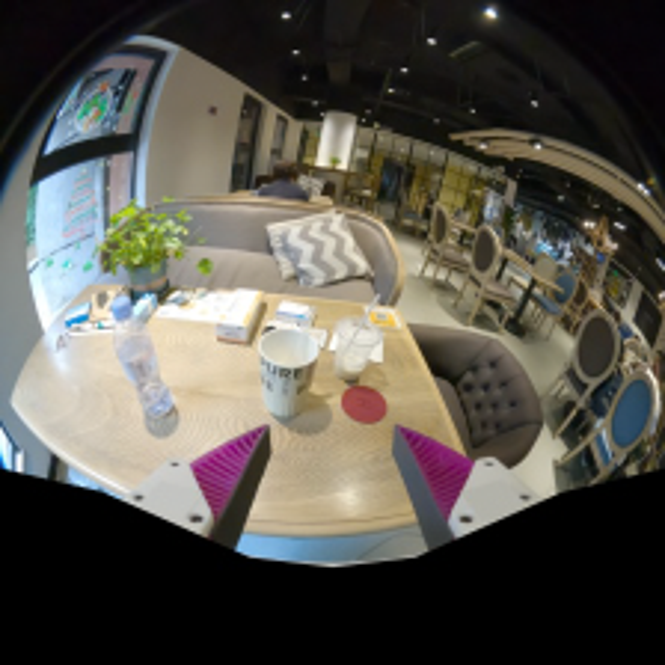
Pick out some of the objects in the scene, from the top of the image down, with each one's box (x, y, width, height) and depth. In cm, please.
gray sofa: [154, 196, 250, 110], 146.9 cm
green potted plant: [95, 199, 119, 95], 49.5 cm
gray chevron pillow: [267, 211, 65, 71], 141.8 cm
gray chevron pillow: [282, 214, 89, 74], 131.3 cm
small white box: [217, 288, 47, 53], 54.1 cm
clear plastic bottle: [110, 294, 65, 125], 27.6 cm
clear drinking glass: [335, 318, 48, 62], 49.0 cm
gray tufted armchair: [410, 324, 133, 142], 74.1 cm
white paper cup: [258, 330, 63, 89], 42.9 cm
red round coaster: [341, 386, 45, 39], 47.7 cm

